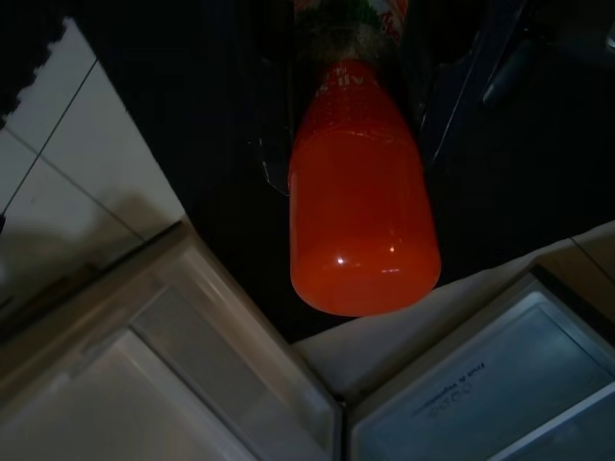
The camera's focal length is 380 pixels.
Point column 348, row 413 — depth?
About 32.2 inches.
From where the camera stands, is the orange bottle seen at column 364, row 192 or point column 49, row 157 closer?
The orange bottle seen at column 364, row 192.
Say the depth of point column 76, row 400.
About 14.4 inches.
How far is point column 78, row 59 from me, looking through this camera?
About 26.4 inches.
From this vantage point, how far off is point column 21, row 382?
About 12.6 inches.
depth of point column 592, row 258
About 27.2 inches.
